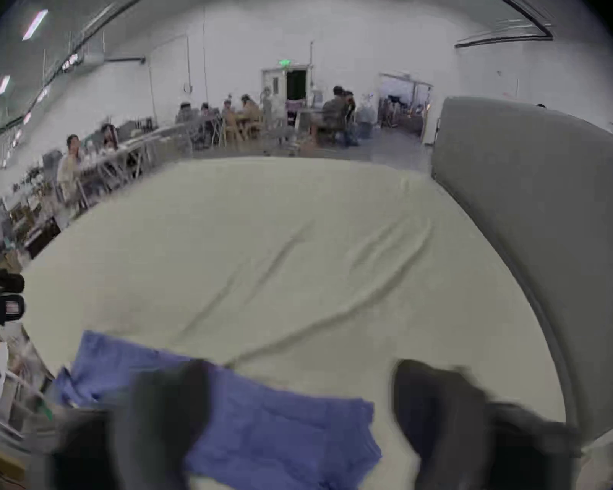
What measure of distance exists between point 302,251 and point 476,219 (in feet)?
2.37

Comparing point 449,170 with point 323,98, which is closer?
point 449,170

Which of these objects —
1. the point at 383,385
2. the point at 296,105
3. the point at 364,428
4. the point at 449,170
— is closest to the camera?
the point at 364,428

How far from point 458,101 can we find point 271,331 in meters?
1.26

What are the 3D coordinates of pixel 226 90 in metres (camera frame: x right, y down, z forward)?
(-2.564, -5.140, 5.698)

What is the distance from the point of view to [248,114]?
4655mm

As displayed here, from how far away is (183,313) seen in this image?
36.4cm

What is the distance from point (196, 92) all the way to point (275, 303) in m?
8.39

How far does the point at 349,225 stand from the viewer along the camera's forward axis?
0.64 m

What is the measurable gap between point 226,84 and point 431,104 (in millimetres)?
6559

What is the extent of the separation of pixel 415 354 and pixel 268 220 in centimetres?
52.9

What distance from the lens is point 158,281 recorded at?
430 millimetres

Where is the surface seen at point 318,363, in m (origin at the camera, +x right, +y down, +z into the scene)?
(0.020, 0.181, 0.301)

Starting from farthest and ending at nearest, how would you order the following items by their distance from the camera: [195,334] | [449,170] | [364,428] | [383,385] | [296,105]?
[296,105] → [449,170] → [195,334] → [383,385] → [364,428]

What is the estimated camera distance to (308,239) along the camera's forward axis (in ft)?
1.88

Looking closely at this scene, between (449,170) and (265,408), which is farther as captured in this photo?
(449,170)

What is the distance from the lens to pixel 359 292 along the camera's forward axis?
1.383 ft

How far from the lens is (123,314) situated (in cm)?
34.4

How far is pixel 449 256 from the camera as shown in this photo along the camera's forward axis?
1.732ft

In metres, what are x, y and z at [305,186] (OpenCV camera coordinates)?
(-0.005, -0.243, 0.889)

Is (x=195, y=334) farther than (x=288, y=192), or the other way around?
(x=288, y=192)

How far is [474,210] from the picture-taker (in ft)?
2.35

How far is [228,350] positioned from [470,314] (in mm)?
488
